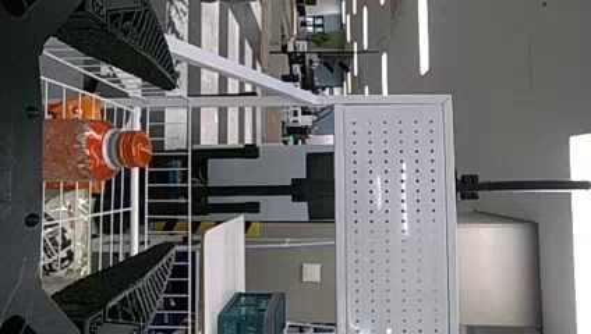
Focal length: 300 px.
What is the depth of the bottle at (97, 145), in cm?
29.5
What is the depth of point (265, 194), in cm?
140.7
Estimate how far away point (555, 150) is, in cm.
189.6
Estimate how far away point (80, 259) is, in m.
0.461
